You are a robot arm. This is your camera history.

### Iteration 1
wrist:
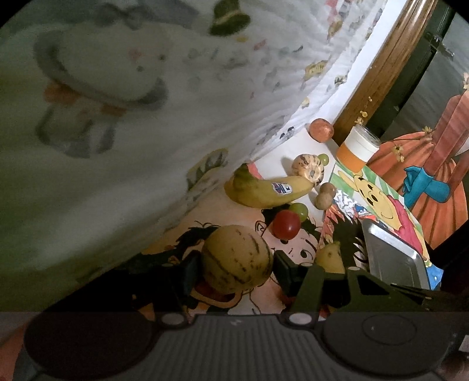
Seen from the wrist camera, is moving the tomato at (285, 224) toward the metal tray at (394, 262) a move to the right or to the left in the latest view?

right

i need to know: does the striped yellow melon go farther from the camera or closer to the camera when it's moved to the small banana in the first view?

farther


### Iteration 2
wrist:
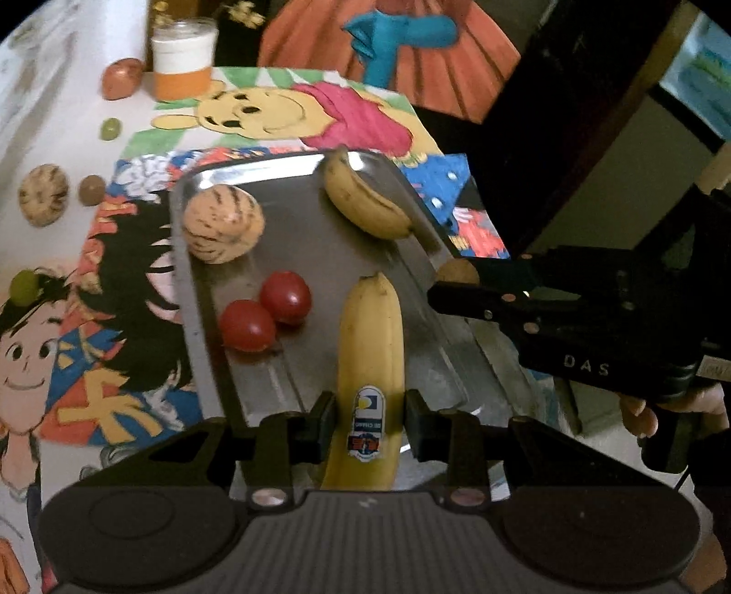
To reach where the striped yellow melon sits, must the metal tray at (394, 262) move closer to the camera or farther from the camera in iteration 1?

closer

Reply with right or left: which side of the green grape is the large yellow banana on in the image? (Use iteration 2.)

right


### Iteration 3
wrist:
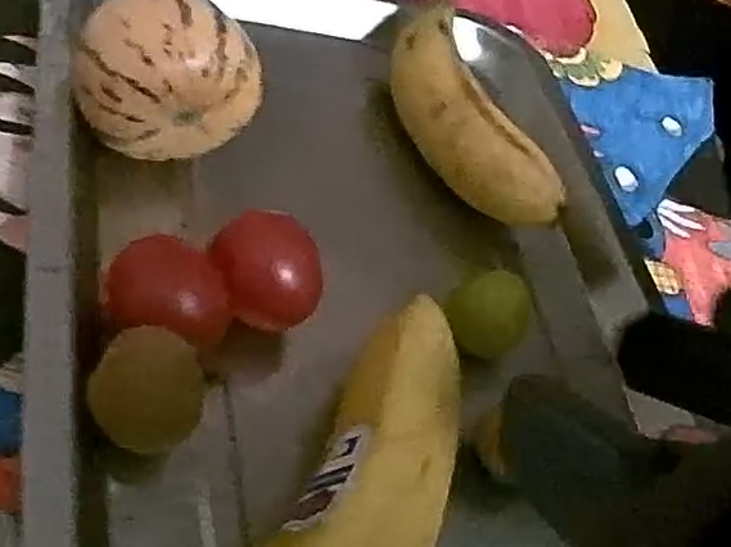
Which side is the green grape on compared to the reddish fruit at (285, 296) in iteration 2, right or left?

left

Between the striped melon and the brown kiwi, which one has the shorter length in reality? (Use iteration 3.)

brown kiwi

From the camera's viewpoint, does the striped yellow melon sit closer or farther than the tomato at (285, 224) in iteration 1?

closer

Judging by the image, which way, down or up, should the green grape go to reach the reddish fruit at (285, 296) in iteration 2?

down

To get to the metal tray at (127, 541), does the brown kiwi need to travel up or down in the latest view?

down

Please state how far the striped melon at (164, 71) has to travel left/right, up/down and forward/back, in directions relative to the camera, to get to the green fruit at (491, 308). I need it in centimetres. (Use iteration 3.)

9.4 to the right / 6.8 down / 0.6 forward

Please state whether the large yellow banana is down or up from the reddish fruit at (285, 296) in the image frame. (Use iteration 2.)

down

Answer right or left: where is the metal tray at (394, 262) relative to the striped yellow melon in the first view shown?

right

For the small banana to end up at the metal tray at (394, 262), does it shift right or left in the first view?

right

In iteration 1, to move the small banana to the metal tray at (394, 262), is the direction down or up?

down

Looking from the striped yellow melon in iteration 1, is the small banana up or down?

up

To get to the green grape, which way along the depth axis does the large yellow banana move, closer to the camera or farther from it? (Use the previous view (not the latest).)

farther

